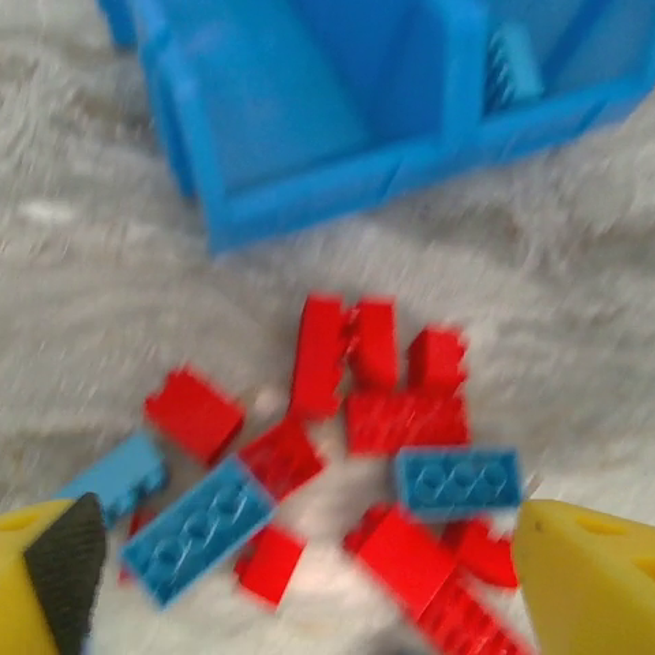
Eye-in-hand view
Someone sharing the camera's viewpoint is told to glance toward the small blue brick @ 225,511. With 12 o'clock straight ahead, should they glance nearer 9 o'clock or 3 o'clock? 9 o'clock.
Which image direction, right or left, takes a centred tool away from the big blue brick @ 131,471? Right.
